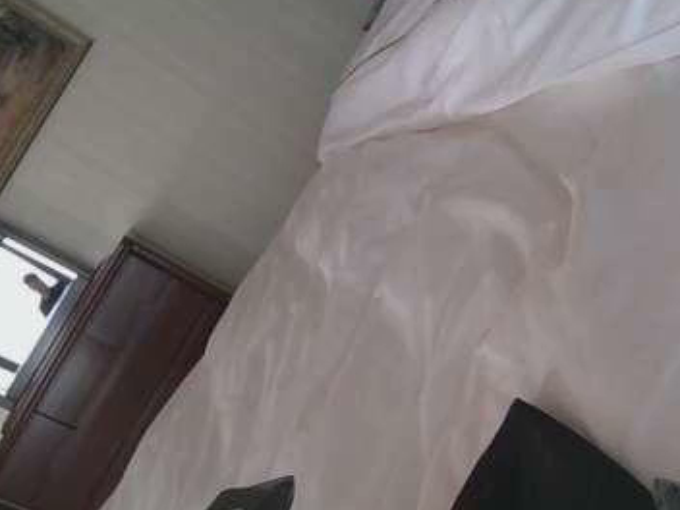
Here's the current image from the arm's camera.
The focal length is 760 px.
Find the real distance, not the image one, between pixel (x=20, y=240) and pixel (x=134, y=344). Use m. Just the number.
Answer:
0.71
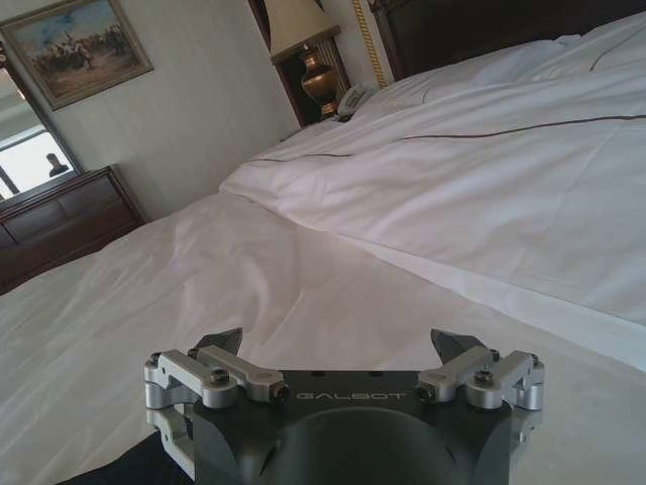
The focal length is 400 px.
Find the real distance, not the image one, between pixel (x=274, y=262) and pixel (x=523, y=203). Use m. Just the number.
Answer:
0.41
